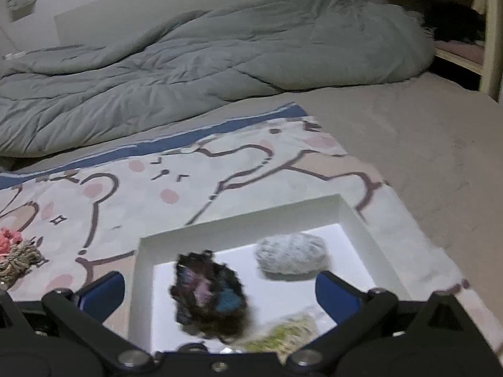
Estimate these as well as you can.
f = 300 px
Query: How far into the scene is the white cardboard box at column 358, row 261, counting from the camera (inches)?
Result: 12.8 in
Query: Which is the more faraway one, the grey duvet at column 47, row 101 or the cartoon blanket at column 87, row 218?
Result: the grey duvet
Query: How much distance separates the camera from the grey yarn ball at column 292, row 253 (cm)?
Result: 31.0 cm
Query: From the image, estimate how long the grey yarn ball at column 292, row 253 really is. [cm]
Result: 8.0 cm
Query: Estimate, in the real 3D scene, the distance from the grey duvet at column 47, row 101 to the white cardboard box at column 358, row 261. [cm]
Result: 89.2 cm
